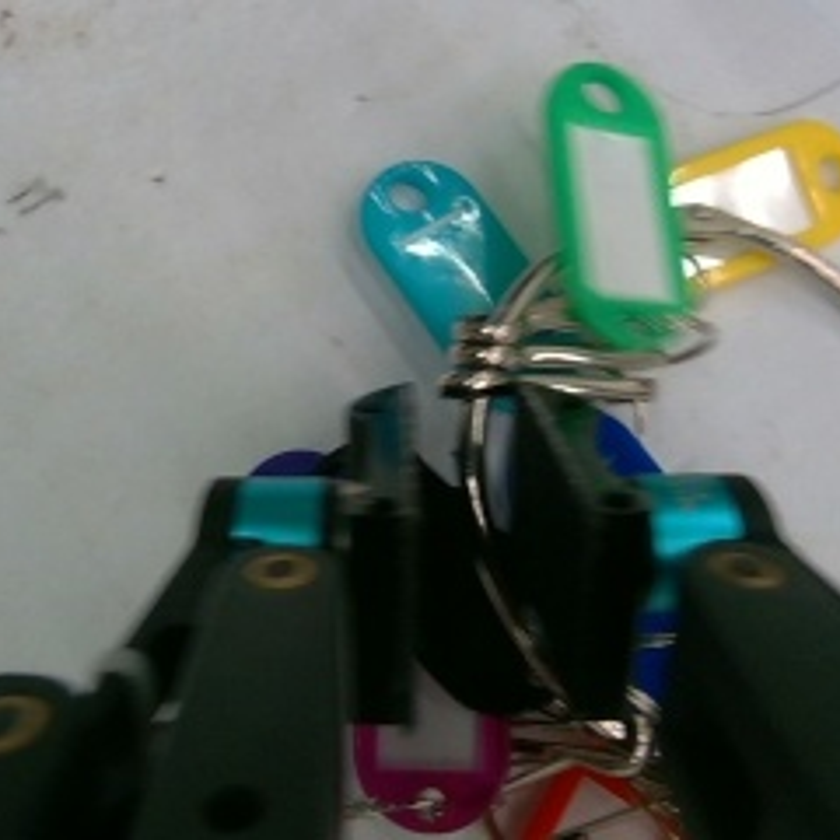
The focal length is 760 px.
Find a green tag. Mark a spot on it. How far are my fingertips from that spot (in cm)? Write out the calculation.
Where the fingertips would meet: at (444, 463), depth ≈ 11.2 cm
Green tag: at (628, 292), depth ≈ 10.1 cm
Ahead = object depth - fingertip depth = 10.1 - 11.2 = -1.1 cm
Right of the fingertips ≈ 2.4 cm
Down from the fingertips ≈ -2.3 cm
Distance = sqrt(ahead^2 + right^2 + down^2) = sqrt((-1.1)^2 + 2.4^2 + (-2.3)^2) = 3.5 cm
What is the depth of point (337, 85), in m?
0.136
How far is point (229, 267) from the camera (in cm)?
13.0
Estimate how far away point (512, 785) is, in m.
0.114
